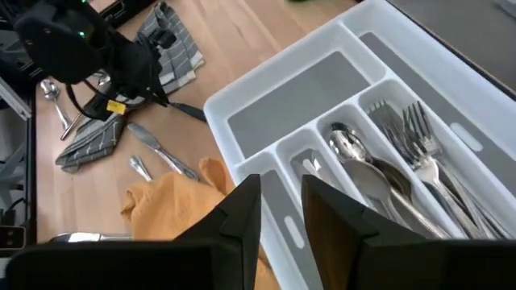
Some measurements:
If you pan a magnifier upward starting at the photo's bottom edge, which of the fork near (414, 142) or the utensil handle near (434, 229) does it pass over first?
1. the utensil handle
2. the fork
1. the utensil handle
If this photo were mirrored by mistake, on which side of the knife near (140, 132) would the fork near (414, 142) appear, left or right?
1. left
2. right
1. left
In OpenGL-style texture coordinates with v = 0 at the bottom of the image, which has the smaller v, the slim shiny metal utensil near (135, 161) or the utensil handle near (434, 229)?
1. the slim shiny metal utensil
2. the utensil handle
2. the utensil handle
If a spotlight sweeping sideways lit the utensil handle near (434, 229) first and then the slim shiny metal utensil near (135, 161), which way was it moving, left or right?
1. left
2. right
1. left
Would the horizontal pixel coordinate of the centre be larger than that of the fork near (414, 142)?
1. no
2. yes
1. no
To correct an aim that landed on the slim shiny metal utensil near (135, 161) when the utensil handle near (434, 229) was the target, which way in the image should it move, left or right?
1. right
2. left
1. right
